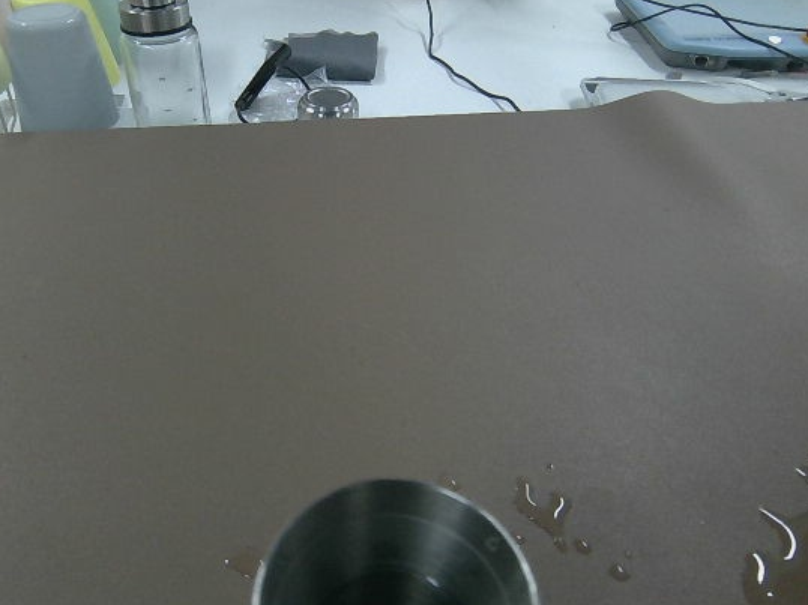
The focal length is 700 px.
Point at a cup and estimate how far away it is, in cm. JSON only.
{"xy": [391, 574], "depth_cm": 14.6}
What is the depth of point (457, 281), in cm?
35.9
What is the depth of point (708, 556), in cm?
24.5
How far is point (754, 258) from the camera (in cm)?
37.4
